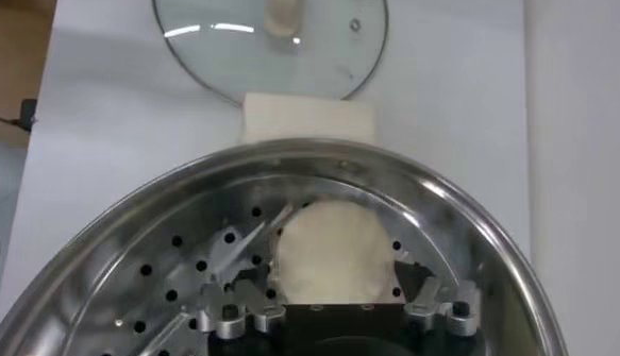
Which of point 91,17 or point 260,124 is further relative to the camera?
point 91,17

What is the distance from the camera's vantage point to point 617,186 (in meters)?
0.389

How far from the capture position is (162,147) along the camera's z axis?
375 millimetres

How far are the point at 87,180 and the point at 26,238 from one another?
0.248 feet

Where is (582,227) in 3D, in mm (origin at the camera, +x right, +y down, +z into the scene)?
(338, 62, 421)

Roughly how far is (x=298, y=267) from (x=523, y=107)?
434mm

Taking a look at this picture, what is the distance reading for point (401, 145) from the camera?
43.9cm

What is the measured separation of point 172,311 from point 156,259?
0.119 feet

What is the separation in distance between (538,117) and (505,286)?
1.192 feet

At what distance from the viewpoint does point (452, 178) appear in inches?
17.64

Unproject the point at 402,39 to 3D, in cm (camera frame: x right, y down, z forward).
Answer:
(12.3, -18.2, 46.5)

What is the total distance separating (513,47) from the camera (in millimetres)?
509

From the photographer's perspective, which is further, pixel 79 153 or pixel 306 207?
pixel 79 153

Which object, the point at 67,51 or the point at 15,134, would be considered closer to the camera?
the point at 67,51

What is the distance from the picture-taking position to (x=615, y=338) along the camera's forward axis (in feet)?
1.214

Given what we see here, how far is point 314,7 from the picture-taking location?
443 millimetres

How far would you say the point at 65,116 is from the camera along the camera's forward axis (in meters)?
0.361

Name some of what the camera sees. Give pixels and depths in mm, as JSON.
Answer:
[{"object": "perforated tray", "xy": [155, 297], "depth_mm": 219}]
